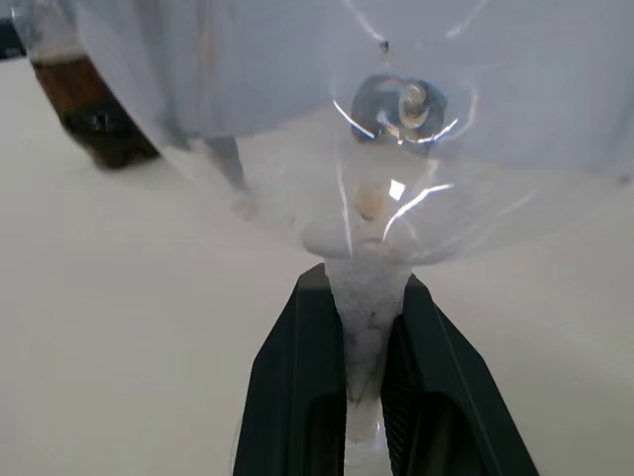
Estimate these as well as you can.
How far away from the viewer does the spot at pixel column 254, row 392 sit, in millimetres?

Maybe 60 millimetres.

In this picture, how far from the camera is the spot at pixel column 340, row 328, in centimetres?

6.7 centimetres from the camera.

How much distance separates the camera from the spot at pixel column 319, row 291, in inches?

Maybe 2.9 inches.

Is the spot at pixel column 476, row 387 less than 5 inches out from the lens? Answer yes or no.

Yes.

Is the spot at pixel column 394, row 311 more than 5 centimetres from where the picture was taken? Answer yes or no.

Yes.

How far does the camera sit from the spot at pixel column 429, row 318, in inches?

The spot at pixel column 429, row 318 sits about 2.7 inches away.

